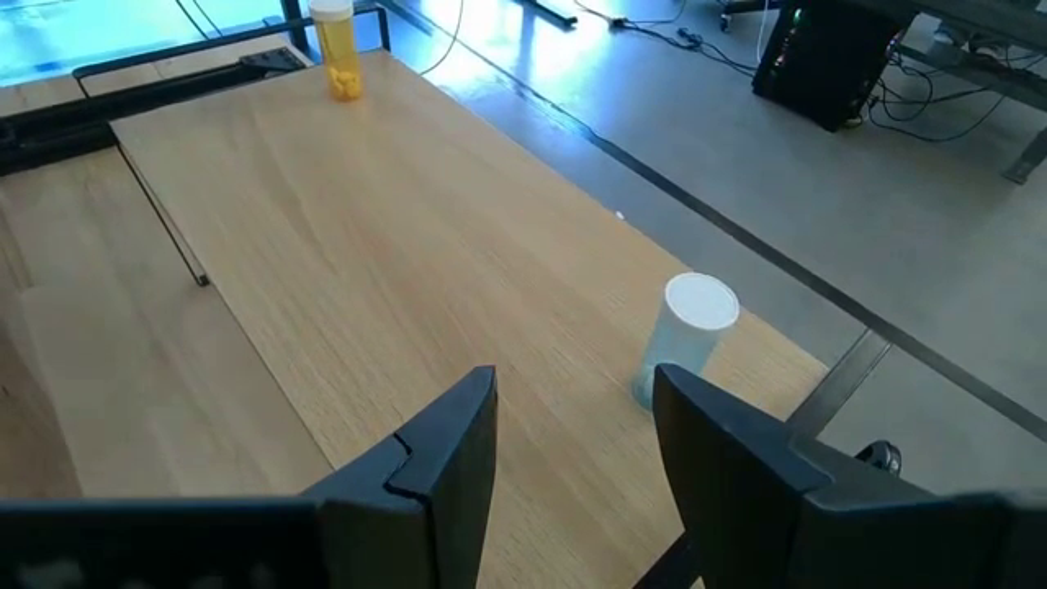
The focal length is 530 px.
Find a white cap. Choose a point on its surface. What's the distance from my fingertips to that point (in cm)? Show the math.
Where the fingertips would meet: pixel (585, 386), depth ≈ 10.9 cm
White cap: pixel (699, 296), depth ≈ 18.4 cm
Ahead = object depth - fingertip depth = 18.4 - 10.9 = 7.5 cm
Right of the fingertips ≈ 4.7 cm
Down from the fingertips ≈ -1.8 cm
Total distance = sqrt(ahead^2 + right^2 + down^2) = sqrt(7.5^2 + 4.7^2 + (-1.8)^2) = 9.0 cm
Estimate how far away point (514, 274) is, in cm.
26.7
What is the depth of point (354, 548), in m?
0.039
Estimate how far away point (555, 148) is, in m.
2.118
